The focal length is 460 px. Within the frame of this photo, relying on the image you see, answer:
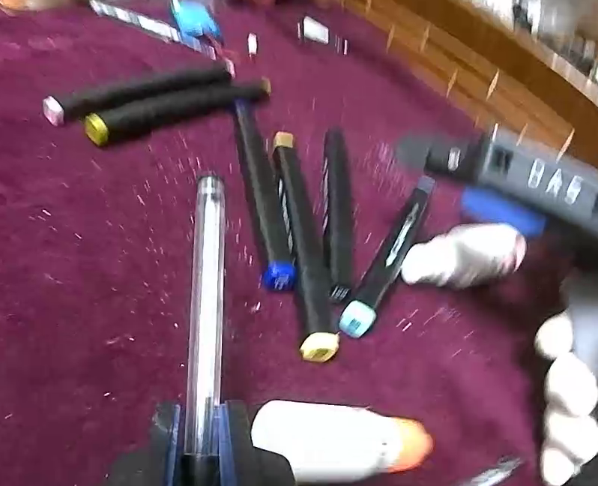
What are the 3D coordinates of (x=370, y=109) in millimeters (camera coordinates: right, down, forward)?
(66, -116, 392)

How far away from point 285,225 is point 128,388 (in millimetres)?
113

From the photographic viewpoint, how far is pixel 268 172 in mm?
253

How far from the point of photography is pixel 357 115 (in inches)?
14.74

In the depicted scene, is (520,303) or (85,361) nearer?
(85,361)

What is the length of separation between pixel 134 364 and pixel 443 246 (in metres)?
0.173

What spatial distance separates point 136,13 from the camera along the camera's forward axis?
392 millimetres

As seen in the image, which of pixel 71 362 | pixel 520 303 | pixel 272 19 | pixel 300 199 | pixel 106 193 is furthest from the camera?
pixel 272 19

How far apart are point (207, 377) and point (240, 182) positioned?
6.10 inches

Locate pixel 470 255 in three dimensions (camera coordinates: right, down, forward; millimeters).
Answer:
(97, 5, 248)

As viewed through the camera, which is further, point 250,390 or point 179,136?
point 179,136

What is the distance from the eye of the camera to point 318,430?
0.139 m

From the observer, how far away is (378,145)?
0.348m

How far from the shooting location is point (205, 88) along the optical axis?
0.295 meters

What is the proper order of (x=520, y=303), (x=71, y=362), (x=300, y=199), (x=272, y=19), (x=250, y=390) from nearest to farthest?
(x=71, y=362)
(x=250, y=390)
(x=300, y=199)
(x=520, y=303)
(x=272, y=19)

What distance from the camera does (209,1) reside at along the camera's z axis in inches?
17.84

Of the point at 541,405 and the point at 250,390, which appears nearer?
the point at 250,390

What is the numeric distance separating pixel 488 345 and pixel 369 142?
0.579 feet

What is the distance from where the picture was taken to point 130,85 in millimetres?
268

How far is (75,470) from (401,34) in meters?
1.145

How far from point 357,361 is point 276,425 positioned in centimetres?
7.0

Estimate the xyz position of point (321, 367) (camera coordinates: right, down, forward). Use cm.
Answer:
(1.0, 5.1, 18.8)

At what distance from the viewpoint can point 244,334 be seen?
0.608ft
